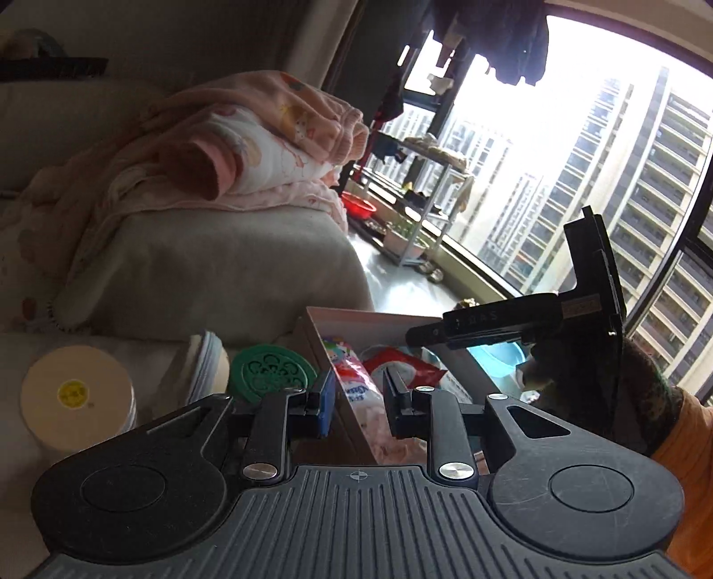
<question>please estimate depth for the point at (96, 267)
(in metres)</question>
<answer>approximately 0.215 metres</answer>
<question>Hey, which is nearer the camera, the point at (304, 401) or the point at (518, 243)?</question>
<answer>the point at (304, 401)</answer>
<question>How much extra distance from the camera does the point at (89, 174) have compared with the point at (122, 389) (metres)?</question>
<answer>approximately 0.132 metres</answer>
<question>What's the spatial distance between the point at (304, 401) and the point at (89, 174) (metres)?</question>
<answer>approximately 0.379 metres</answer>
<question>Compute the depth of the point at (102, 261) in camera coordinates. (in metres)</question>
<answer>approximately 0.215 metres</answer>
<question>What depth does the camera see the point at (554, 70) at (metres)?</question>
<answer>approximately 1.661 metres</answer>
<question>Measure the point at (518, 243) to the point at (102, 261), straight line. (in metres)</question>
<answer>approximately 2.396 metres</answer>
